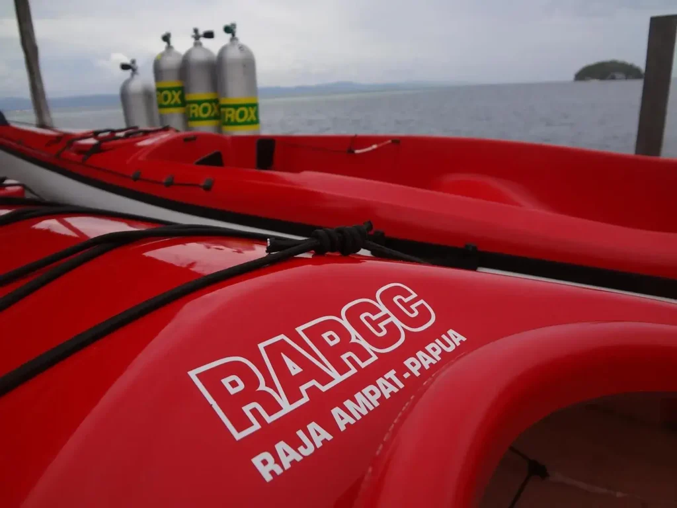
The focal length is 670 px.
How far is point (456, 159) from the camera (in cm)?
243.0
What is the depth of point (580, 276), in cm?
171.4
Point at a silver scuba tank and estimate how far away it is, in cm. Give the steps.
Position in the image: (237, 86)
Endpoints: (231, 23), (242, 133)
Apparent size = √((242 − 231)² + (133 − 23)²) = 111 px
Actual size ≈ 56.0 cm
Depth = focal length × actual size / apparent size = 670 × 56.0 / 111 = 338.0 cm
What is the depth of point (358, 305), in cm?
115.4
